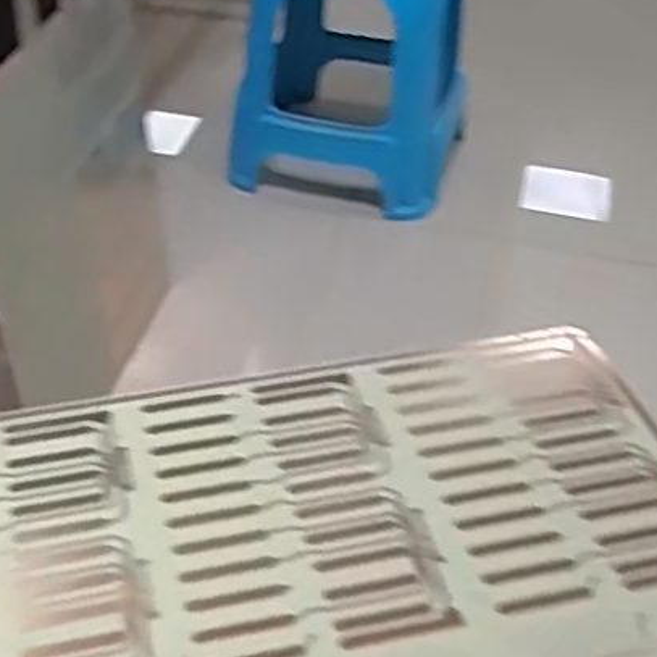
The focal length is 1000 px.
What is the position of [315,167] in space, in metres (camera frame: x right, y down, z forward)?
(-0.022, -0.261, 1.624)

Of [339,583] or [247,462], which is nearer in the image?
[339,583]

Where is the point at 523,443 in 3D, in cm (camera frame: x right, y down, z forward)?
(11.9, 7.0, 62.1)

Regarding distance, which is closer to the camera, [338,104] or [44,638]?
[44,638]

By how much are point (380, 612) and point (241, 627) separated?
2.86 inches

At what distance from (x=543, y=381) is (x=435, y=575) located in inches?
6.90

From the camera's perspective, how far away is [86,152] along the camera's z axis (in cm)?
110.2

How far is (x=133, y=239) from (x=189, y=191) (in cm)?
35.2

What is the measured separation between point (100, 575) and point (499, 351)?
1.019ft

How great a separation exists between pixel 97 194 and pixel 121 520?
654mm

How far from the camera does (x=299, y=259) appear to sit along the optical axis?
4.964 feet

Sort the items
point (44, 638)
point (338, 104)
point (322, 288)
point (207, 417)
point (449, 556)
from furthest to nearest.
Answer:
point (338, 104) → point (322, 288) → point (207, 417) → point (449, 556) → point (44, 638)

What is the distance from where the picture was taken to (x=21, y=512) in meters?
0.55

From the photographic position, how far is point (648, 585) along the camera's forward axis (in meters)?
0.55

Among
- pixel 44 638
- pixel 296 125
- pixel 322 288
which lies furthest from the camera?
pixel 296 125

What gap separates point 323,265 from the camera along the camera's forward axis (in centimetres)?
150.3

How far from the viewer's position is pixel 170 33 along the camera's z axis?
1742 mm

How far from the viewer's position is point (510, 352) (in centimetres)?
68.9

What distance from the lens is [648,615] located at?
20.91 inches

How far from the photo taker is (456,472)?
59.9cm

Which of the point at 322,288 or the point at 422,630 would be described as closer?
the point at 422,630

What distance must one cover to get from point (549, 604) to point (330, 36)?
4.829 feet

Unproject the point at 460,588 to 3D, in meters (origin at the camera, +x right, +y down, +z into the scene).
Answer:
(0.070, 0.138, 0.536)
